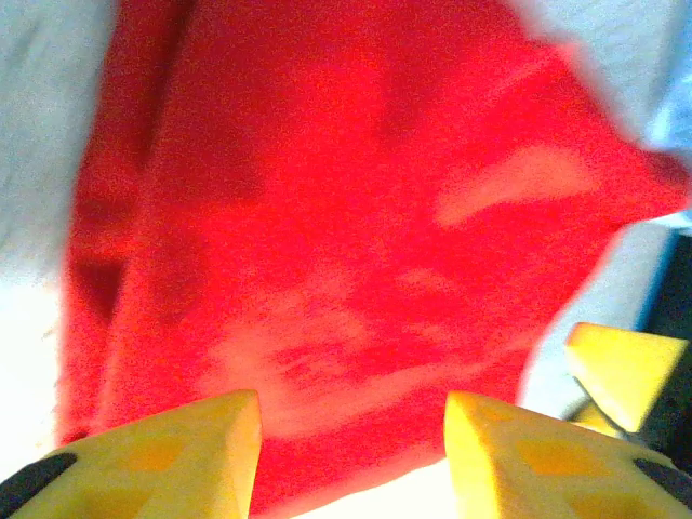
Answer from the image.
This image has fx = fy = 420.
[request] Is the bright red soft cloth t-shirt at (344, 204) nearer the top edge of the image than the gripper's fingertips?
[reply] Yes
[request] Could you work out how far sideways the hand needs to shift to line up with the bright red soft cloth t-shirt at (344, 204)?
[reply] Left: 0.003 m
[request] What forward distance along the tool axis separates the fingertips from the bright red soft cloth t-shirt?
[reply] Roughly 0.083 m
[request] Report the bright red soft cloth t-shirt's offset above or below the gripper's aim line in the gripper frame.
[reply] Up: 0.019 m
